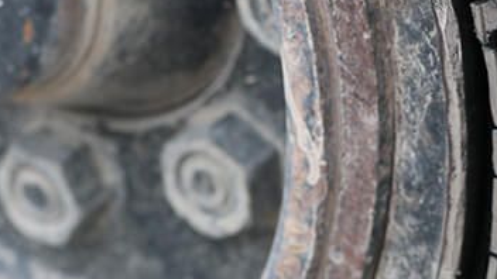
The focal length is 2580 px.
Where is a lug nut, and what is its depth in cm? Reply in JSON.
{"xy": [223, 174], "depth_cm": 64.3}
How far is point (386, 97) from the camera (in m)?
0.536
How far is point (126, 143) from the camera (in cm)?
67.3
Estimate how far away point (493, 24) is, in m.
0.517
